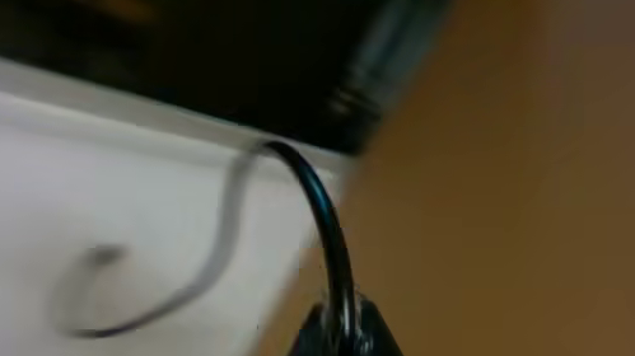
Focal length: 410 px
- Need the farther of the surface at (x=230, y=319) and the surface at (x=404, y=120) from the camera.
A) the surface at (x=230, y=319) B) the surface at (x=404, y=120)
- A) the surface at (x=230, y=319)
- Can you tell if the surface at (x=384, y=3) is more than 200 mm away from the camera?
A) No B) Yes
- B) Yes
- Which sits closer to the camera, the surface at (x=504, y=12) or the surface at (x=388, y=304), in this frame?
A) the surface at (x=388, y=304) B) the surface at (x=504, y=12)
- B) the surface at (x=504, y=12)
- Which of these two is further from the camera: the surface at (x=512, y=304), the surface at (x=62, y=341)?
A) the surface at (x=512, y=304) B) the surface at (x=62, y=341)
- B) the surface at (x=62, y=341)
